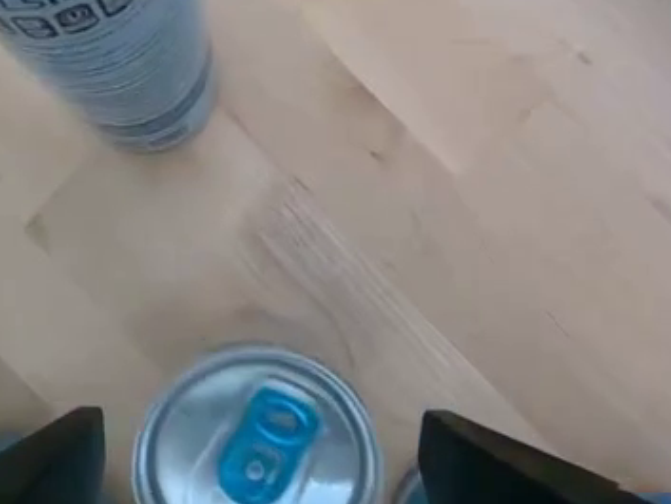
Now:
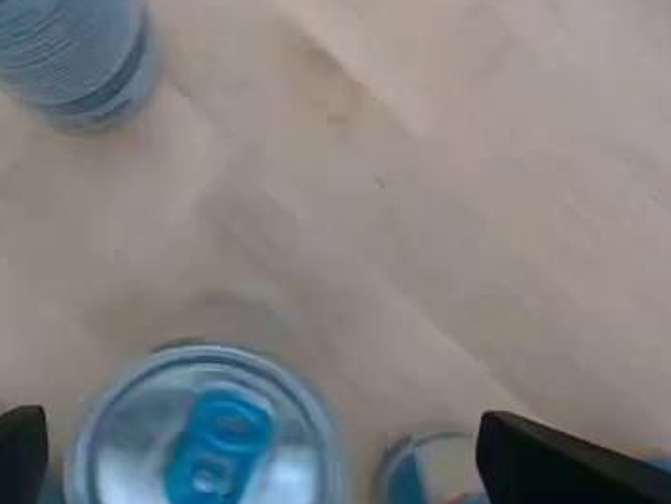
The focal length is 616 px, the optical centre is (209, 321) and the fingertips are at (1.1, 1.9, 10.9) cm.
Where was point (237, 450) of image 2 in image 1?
[286, 444]
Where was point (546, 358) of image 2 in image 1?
[562, 390]
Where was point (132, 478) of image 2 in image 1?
[189, 465]
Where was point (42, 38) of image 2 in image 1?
[127, 69]
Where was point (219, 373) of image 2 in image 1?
[273, 374]
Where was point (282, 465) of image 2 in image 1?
[325, 460]
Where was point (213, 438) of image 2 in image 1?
[265, 432]
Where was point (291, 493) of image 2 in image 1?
[333, 486]
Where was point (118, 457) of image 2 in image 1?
[177, 446]
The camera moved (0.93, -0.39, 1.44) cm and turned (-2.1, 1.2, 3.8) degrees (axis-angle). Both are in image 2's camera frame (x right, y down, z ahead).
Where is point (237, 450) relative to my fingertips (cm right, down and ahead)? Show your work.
Same point in image 1: (286, 444)
Lens distortion: small
Without the rotation = (286, 444) rotated by (2.1, -1.2, -3.8) degrees = (280, 416)
Shift in x = 280 - 237 = 43 px
Pixels from centre = 280 - 209 = 71 px
Depth = (focal length · move right - pixels from centre · move ahead) / shift = (616 · 0.93 - 71 · 1.44) / 43 = (572.88 - 102.24) / 43 = 470.64 / 43 = 10.9 cm
Right of the camera = (x - centre x) · depth / focal length = (237 - 209) · 10.9 / 616 = 0.5 cm
Down from the camera = (y - centre y) · depth / focal length = (450 - 321) · 10.9 / 616 = 2.3 cm
Offset = (right, down, depth) - fingertips = (0.5, 2.3, 10.9) - (1.1, 1.9, 10.9) = (-0.6, 0.4, 0.0) cm
Would the fingertips close on that exact spot? yes
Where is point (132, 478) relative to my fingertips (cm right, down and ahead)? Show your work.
Same point in image 1: (189, 465)
Lens distortion: small
Without the rotation = (189, 465) rotated by (2.1, -1.2, -3.8) degrees = (185, 443)
Shift in x = 185 - 132 = 53 px
Pixels from centre = 185 - 209 = -24 px
Depth = (focal length · move right - pixels from centre · move ahead) / shift = (616 · 0.93 - (-24) · 1.44) / 53 = (572.88 - (-34.56)) / 53 = 607.44 / 53 = 11.5 cm
Right of the camera = (x - centre x) · depth / focal length = (132 - 209) · 11.5 / 616 = -1.4 cm
Down from the camera = (y - centre y) · depth / focal length = (478 - 321) · 11.5 / 616 = 2.9 cm
Offset = (right, down, depth) - fingertips = (-1.4, 2.9, 11.5) - (1.1, 1.9, 10.9) = (-2.5, 1.0, 0.6) cm
Would the fingertips close on that exact spot? maybe
